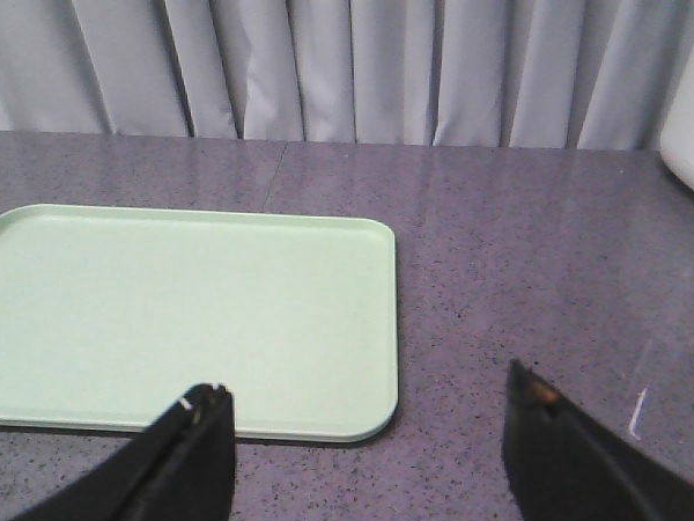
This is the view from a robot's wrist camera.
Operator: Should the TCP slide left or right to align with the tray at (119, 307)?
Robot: left
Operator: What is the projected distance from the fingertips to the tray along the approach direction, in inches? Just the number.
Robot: 12.0
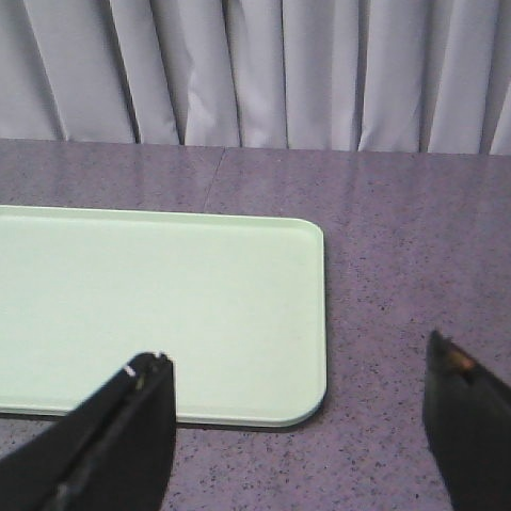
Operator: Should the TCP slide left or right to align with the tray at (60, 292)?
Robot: left
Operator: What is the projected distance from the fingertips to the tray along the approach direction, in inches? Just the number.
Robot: 12.2
